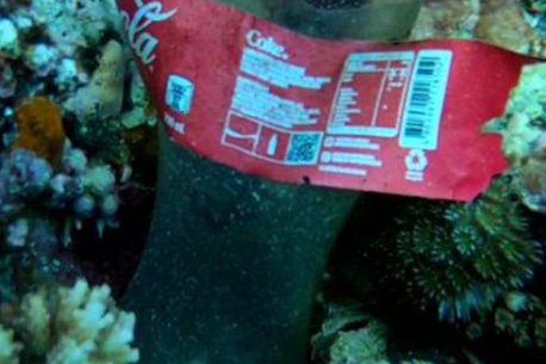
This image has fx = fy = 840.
At what distance from the camera does the red bottle label appear, in mm? Reply in plain English.

I'd estimate 252 millimeters.

How far away does the submerged plastic bottle sit from the point where this was shot, in mm? Reply in plain English.

That's 272 millimeters.

I want to know how far the spot at pixel x=492, y=357 is from the camera. (Unit: mm) Reply in plain English.

281 millimeters, roughly.

farther from camera: the spot at pixel x=225, y=283 or the spot at pixel x=336, y=17? Reply in plain English.

The spot at pixel x=225, y=283 sits farther back.

If I'm looking through this camera, how far away is the spot at pixel x=229, y=187, in mm? Reply in plain English.

I'd estimate 268 millimeters.

